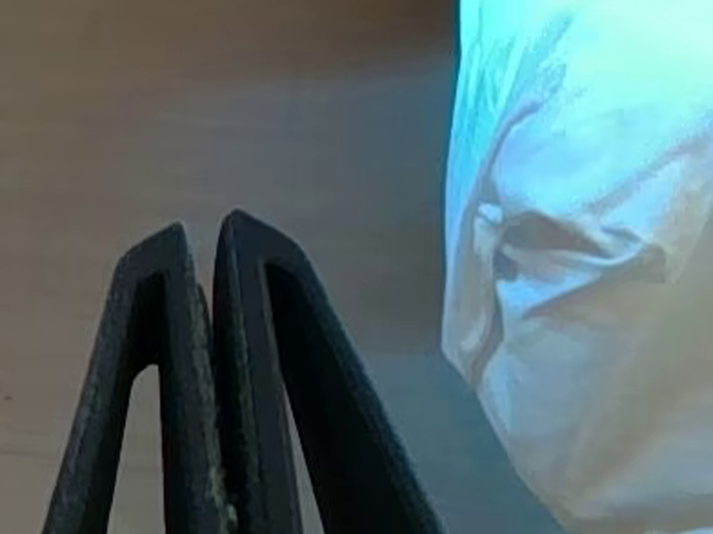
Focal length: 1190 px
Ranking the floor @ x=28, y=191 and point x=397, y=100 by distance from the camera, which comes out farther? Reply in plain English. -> Point x=397, y=100 is deeper.
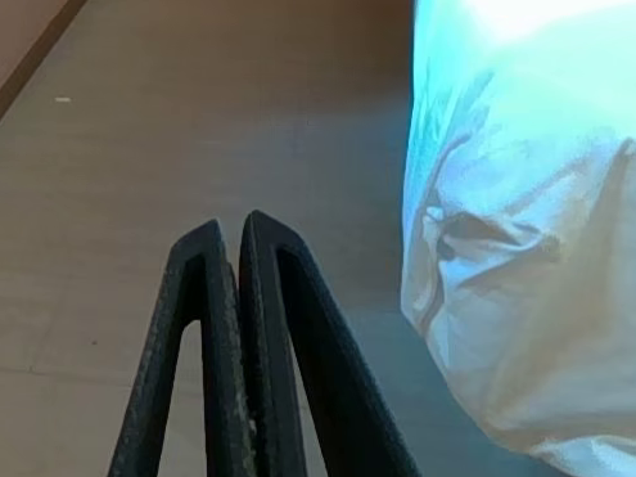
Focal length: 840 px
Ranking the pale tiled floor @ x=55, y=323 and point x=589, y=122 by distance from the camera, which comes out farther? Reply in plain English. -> The pale tiled floor @ x=55, y=323 is deeper.
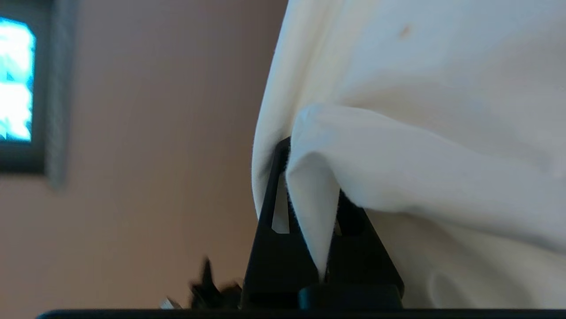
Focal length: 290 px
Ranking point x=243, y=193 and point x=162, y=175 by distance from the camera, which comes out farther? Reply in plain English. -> Point x=243, y=193 is deeper.
